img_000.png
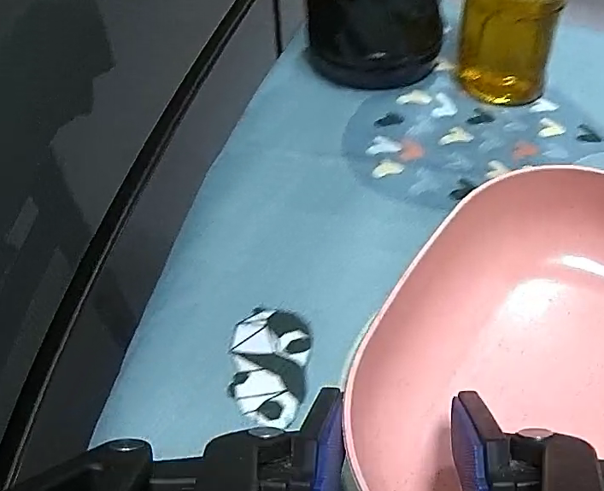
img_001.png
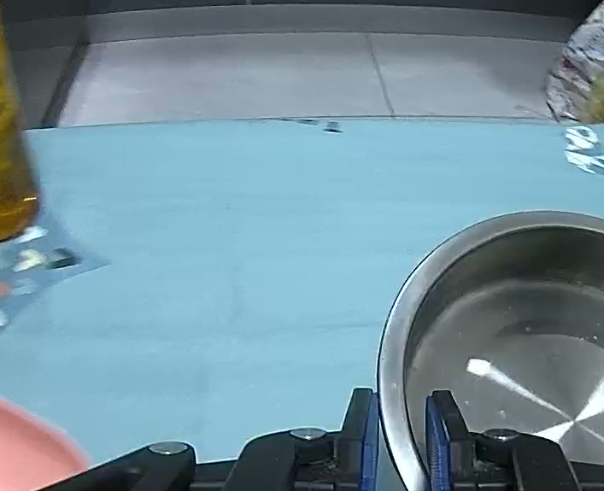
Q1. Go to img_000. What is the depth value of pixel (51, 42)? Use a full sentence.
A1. The estimated depth of pixel (51, 42) from the camera is 13.6 inches.

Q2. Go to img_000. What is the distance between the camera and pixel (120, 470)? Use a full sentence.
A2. The scene depth at pixel (120, 470) is 3.6 inches.

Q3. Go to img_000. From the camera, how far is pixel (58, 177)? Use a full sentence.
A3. Pixel (58, 177) has a depth from the camera of 14.9 inches.

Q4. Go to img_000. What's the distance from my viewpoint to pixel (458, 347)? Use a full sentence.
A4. From the look of it, pixel (458, 347) is 7.3 inches from the camera.

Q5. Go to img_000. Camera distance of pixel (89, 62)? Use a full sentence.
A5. The distance from the camera to pixel (89, 62) comes out to 15.4 inches.

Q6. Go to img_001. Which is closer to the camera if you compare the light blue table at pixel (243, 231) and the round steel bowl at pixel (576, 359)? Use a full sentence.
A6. In the depth comparison of the light blue table at pixel (243, 231) and the round steel bowl at pixel (576, 359), the closer one is the round steel bowl.

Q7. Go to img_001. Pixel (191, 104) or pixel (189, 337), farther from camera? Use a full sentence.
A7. Of pixel (191, 104) and pixel (189, 337), the more remote from the camera is pixel (191, 104).

